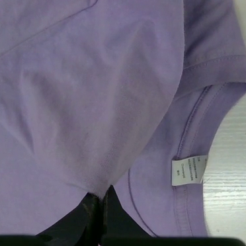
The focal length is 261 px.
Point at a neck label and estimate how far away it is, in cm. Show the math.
Location: (190, 170)
Endpoints: (171, 172), (204, 169)
Span in pixels = sqrt((204 - 171)**2 + (172 - 169)**2) = 33 px
True span ~ 3.0 cm
Distance from the camera = focal length * true span / span in pixels = 261 * 3.0 / 33 = 23.7 cm
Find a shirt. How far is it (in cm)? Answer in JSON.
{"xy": [28, 100], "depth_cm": 23.3}
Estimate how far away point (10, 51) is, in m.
0.228
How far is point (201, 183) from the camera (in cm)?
23.9
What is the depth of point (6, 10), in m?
0.213
